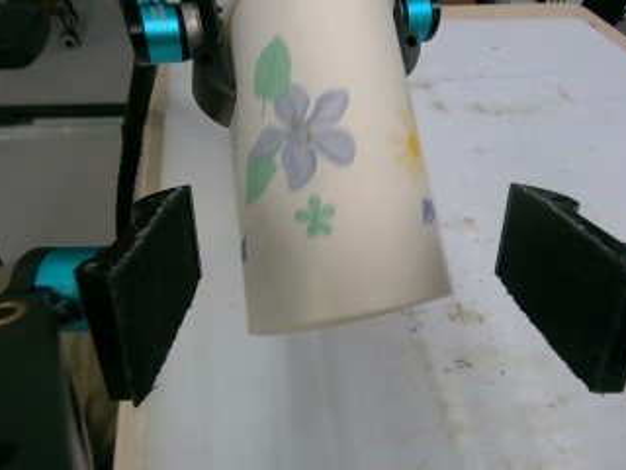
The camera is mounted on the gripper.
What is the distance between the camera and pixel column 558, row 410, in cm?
From the lens, pixel column 558, row 410 is about 21.3 cm away.
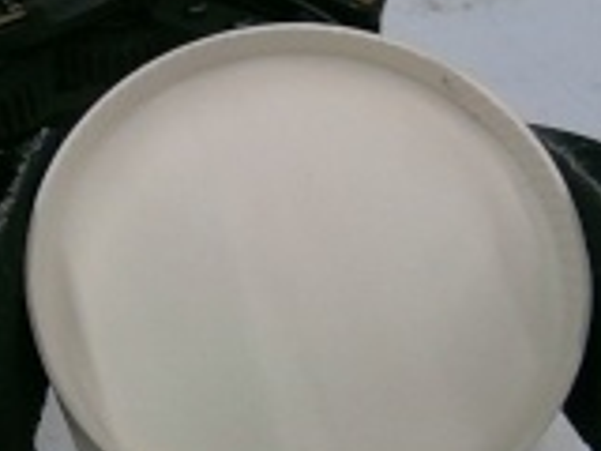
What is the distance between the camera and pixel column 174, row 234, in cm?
From the lens, pixel column 174, row 234 is about 8.2 cm away.
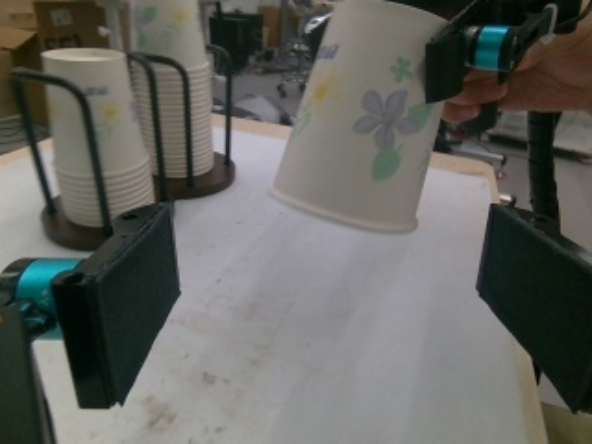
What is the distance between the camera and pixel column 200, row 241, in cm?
From the lens, pixel column 200, row 241 is about 33.2 cm away.
